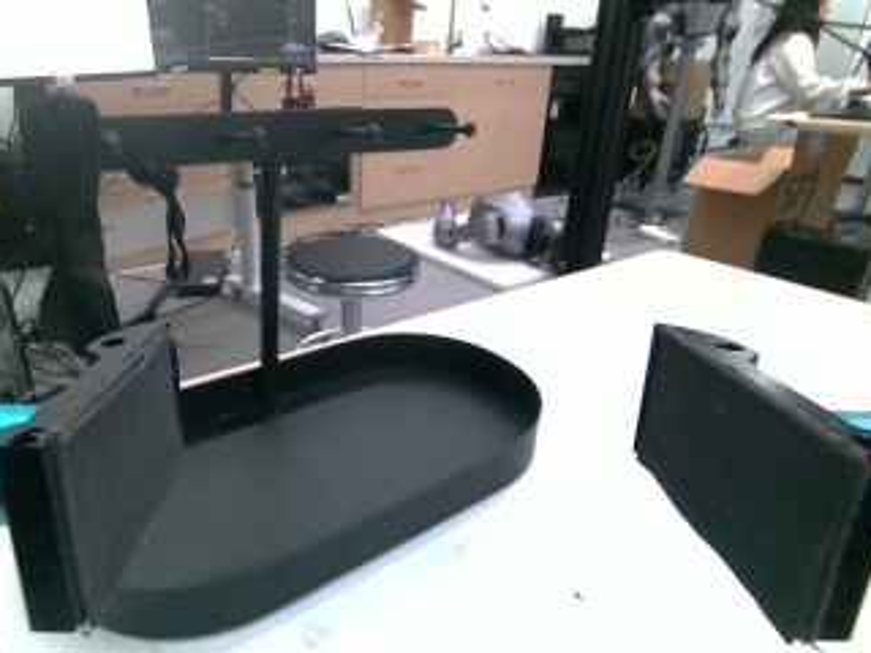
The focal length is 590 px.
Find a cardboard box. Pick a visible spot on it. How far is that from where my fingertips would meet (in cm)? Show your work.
Where the fingertips would meet: at (401, 365), depth ≈ 11.4 cm
Cardboard box: at (766, 186), depth ≈ 190.8 cm
Forward = object depth - fingertip depth = 190.8 - 11.4 = 179.4 cm
Right of the fingertips ≈ 134.1 cm
Down from the fingertips ≈ -46.5 cm
Distance = √(forward² + right² + down²) = √(179.4² + 134.1² + (-46.5)²) = 228.8 cm
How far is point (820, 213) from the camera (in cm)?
213.0
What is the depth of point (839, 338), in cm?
51.5
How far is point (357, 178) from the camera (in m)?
2.969
